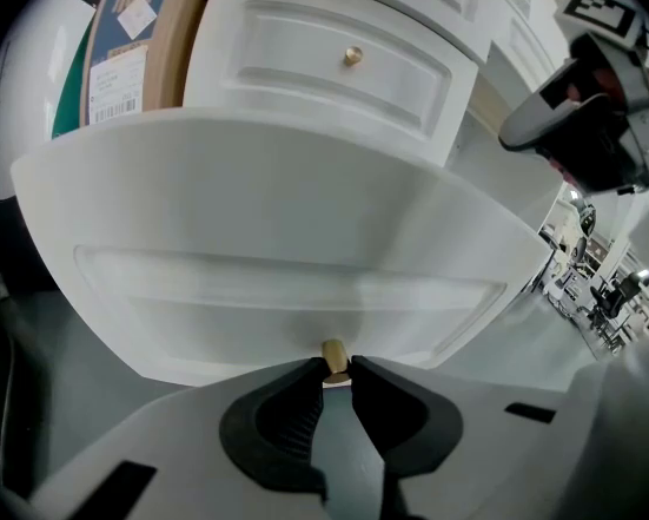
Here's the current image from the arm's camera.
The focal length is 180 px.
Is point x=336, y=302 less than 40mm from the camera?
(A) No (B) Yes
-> (A)
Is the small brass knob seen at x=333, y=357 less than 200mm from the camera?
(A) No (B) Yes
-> (B)
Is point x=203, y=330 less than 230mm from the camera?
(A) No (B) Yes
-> (B)
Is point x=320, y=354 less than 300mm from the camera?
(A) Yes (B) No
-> (A)
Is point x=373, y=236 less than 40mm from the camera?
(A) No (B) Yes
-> (A)
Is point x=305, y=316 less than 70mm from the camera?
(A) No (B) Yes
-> (A)
